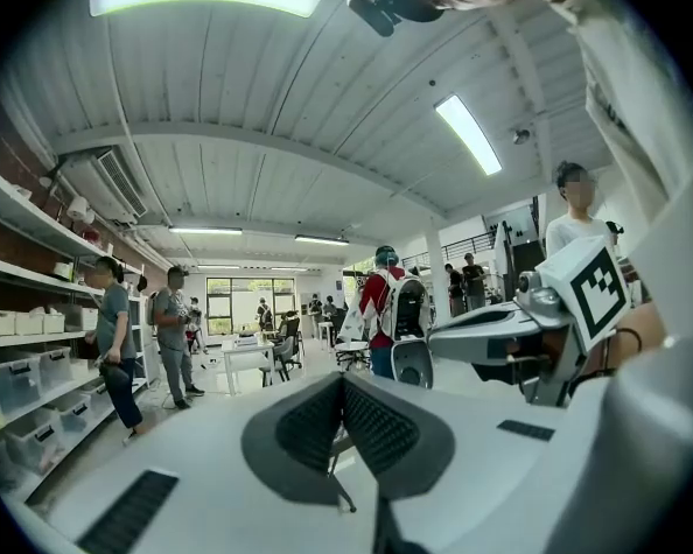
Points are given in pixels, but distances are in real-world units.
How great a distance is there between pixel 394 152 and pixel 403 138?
0.712ft

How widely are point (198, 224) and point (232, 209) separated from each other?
2.313 feet

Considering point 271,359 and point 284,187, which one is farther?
point 284,187

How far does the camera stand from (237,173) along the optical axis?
1823 mm

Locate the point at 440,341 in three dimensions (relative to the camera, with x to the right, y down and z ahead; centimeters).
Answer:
(9.5, 6.4, 15.9)

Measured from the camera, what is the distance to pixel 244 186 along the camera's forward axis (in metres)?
2.088

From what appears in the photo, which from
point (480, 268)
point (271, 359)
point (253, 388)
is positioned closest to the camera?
point (271, 359)

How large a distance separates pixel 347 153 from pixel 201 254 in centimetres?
435.7

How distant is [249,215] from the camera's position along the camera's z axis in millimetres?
2777

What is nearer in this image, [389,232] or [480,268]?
[480,268]

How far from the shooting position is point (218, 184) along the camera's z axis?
1.924 metres

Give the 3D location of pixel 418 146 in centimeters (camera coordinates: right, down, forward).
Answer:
(84.1, -152.4, 172.1)

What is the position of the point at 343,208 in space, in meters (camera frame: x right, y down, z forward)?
(-0.046, -1.224, 3.008)

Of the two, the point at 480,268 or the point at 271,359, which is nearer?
the point at 271,359

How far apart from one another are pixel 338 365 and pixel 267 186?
11.099ft

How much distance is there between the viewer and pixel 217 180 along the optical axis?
182.9 cm

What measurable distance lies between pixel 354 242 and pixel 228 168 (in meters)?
3.085

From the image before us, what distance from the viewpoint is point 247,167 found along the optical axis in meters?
1.783

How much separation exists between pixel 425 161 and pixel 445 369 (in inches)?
120.09

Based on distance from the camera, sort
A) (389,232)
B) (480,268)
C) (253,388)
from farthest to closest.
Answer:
(389,232) → (480,268) → (253,388)

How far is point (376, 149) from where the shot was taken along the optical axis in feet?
5.876

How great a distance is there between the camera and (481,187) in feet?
7.865

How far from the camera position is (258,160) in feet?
5.650
